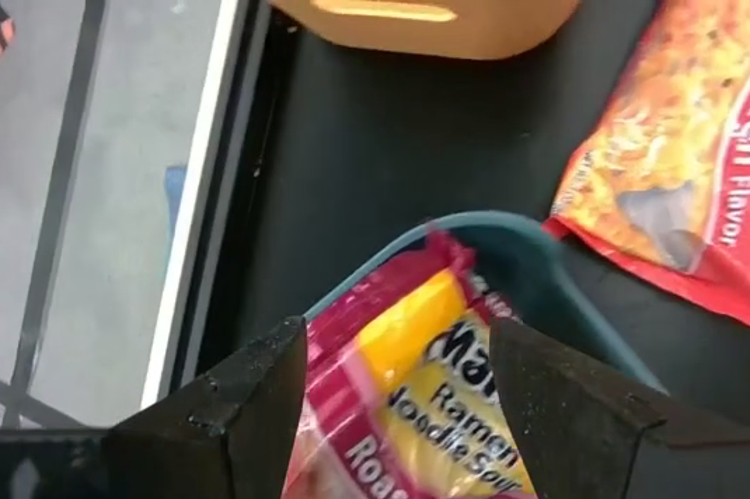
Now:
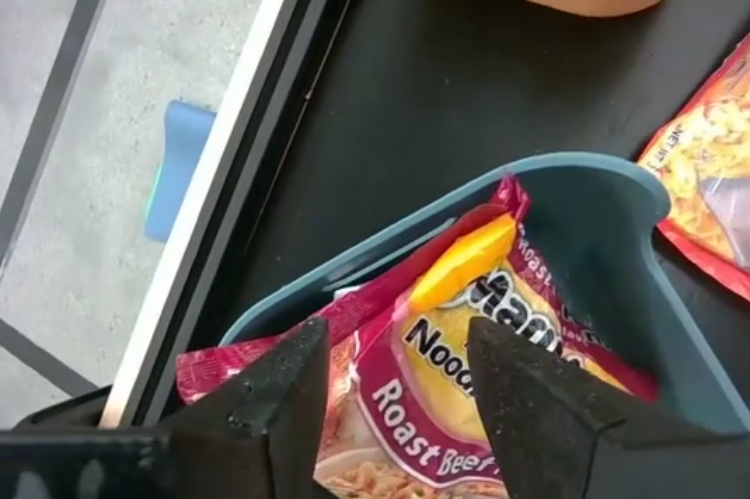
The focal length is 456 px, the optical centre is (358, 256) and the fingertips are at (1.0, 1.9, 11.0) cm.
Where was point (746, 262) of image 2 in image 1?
[678, 265]
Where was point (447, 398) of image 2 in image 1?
[421, 452]
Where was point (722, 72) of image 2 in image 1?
[619, 91]
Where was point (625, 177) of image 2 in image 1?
[524, 231]
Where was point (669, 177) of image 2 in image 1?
[590, 196]
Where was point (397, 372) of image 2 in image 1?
[371, 428]
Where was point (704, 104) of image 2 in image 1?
[608, 123]
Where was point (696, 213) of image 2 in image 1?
[619, 227]
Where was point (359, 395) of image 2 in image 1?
[334, 453]
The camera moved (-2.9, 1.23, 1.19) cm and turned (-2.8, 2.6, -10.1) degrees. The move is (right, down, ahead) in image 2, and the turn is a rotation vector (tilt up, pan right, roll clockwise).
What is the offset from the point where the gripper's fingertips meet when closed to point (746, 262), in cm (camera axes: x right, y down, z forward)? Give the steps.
Same point in image 1: (678, 265)
Lens distortion: small
Corrected for the turn = (678, 265) rotated by (2.8, -2.6, 10.1) degrees = (643, 295)
Parallax in x = 643 - 746 = -103 px
Pixels from centre = 643 - 358 = 285 px
Depth = (focal length * move right - pixels from centre * move ahead) / parallax = (456 * (-2.9) - 285 * 1.19) / (-103) = (-1322.4 - 339.15) / (-103) = -1661.55 / (-103) = 16.1 cm
Right of the camera: about 13.9 cm
Down from the camera: about 0.2 cm
From the fingertips = (right, down, depth) - fingertips = (13.9, 0.2, 16.1) - (1.0, 1.9, 11.0) = (12.9, -1.7, 5.1) cm
If I closed now, would that point be between the fingertips? no
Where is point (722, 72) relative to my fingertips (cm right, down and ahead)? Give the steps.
Same point in image 1: (619, 91)
Lens distortion: small
Corrected for the turn = (619, 91) rotated by (2.8, -2.6, 10.1) degrees = (623, 117)
Parallax in x = 623 - 722 = -99 px
Pixels from centre = 623 - 358 = 265 px
Depth = (focal length * move right - pixels from centre * move ahead) / parallax = (456 * (-2.9) - 265 * 1.19) / (-99) = (-1322.4 - 315.35) / (-99) = -1637.75 / (-99) = 16.5 cm
Right of the camera: about 13.4 cm
Down from the camera: about -6.8 cm
From the fingertips = (right, down, depth) - fingertips = (13.4, -6.8, 16.5) - (1.0, 1.9, 11.0) = (12.4, -8.7, 5.5) cm
If I closed now, would that point be between the fingertips? no
